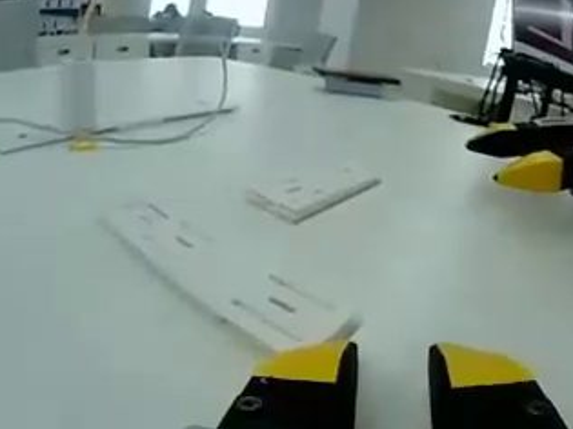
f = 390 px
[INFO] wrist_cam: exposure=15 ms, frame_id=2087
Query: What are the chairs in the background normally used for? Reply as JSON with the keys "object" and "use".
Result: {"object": "chair", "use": "sitting on"}
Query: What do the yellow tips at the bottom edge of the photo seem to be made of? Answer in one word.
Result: Plastic
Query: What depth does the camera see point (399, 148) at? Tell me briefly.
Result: 39.6 centimetres or so.
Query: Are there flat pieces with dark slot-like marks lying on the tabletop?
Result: Yes, flat pieces with dark slot-like marks are lying on the tabletop.
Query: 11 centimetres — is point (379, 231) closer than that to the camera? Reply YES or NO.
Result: NO
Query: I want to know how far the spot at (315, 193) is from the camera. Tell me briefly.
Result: Approximately 26.4 centimetres.
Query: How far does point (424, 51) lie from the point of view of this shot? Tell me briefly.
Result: Close to 404.7 centimetres.
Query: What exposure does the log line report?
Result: 15 ms
